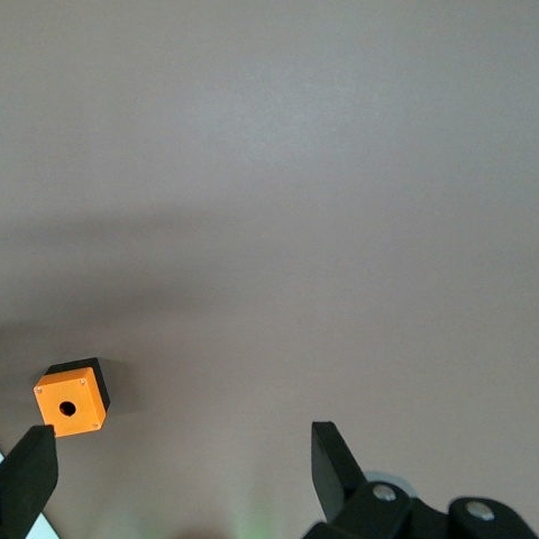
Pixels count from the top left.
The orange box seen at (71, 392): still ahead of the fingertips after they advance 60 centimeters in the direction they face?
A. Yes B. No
B. No

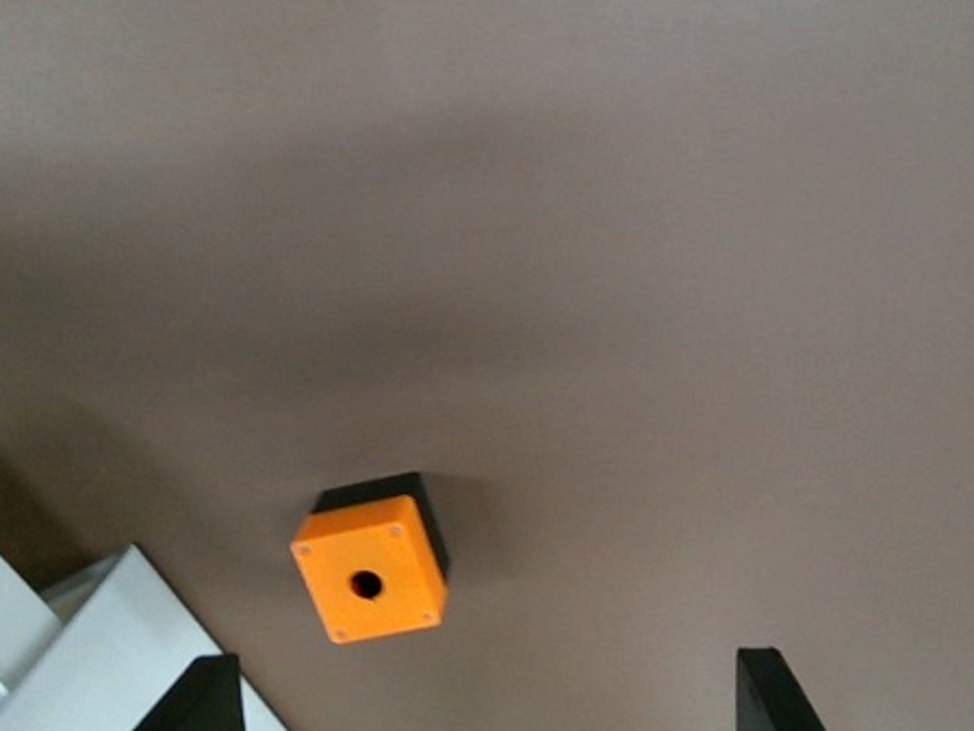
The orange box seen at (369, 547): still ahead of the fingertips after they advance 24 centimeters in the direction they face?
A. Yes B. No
A. Yes

